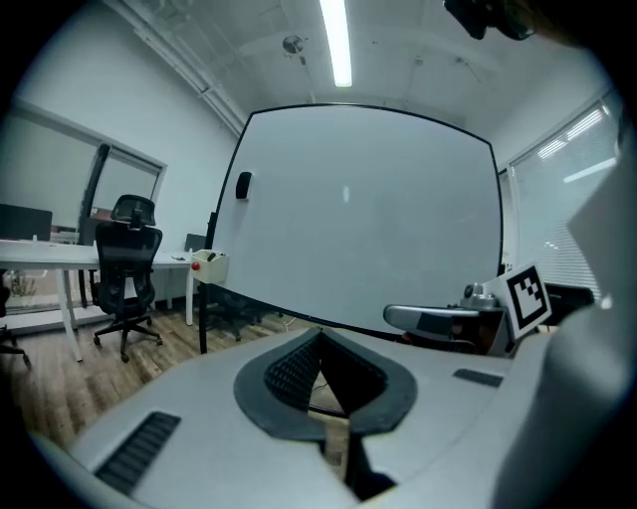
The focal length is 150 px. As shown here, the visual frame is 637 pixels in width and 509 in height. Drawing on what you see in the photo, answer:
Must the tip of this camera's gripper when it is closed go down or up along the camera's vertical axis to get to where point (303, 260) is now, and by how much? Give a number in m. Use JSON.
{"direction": "up", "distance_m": 0.032}

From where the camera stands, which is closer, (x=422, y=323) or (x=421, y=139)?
(x=422, y=323)

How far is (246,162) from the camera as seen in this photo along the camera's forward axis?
56.3cm

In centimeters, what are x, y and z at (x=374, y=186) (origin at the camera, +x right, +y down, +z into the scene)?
(18.9, -23.1, 46.4)

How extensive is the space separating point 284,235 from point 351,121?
0.534m

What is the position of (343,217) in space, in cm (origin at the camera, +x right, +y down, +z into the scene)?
(8.3, -12.4, 48.1)

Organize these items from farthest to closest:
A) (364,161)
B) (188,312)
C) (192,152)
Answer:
(192,152), (188,312), (364,161)

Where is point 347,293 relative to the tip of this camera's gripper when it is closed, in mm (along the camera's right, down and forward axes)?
(87, 74, 364)

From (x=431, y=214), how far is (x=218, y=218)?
833mm

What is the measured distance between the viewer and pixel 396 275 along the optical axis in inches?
17.55

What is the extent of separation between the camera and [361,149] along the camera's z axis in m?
0.473

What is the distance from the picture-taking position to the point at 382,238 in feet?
1.498

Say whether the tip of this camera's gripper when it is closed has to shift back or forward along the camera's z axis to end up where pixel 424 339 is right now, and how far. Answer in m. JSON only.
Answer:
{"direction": "forward", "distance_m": 0.036}

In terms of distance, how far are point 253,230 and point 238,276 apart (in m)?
0.196

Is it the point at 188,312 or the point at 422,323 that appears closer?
the point at 422,323

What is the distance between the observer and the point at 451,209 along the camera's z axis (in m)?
0.411

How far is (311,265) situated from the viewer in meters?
0.499

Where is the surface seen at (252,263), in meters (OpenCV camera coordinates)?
(-0.250, 0.035, 0.542)

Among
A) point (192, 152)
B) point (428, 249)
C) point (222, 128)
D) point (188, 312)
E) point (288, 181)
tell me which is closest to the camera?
point (428, 249)

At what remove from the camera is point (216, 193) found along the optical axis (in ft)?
6.818

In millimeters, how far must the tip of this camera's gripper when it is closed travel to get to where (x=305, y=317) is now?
431

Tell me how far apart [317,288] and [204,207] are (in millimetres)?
2403

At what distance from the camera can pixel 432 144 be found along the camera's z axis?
420 millimetres

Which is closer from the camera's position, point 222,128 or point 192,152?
point 192,152

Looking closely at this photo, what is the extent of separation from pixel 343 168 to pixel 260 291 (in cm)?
54.3

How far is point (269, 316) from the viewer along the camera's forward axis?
210.8 cm

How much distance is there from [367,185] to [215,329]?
1959 millimetres
